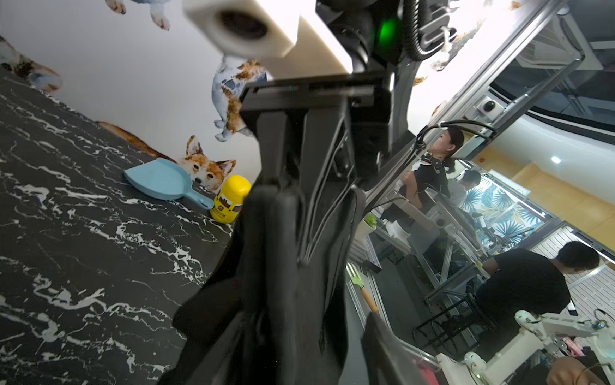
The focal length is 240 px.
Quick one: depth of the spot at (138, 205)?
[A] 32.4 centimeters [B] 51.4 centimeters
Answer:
[B] 51.4 centimeters
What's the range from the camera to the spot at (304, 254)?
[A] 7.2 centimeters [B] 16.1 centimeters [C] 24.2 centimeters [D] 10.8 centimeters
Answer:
[D] 10.8 centimeters
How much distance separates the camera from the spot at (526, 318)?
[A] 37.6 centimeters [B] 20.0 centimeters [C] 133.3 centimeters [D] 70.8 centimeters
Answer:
[D] 70.8 centimeters
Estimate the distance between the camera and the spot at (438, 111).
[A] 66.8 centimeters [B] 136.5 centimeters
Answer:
[A] 66.8 centimeters
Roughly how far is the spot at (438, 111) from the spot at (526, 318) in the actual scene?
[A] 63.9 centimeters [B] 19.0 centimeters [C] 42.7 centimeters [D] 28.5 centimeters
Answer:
[A] 63.9 centimeters
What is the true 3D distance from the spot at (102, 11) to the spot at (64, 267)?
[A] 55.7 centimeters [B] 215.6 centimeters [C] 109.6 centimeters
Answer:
[A] 55.7 centimeters
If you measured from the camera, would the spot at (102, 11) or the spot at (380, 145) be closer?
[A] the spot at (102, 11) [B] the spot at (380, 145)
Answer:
[B] the spot at (380, 145)
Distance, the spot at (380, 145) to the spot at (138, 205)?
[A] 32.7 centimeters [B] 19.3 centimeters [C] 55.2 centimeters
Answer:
[C] 55.2 centimeters
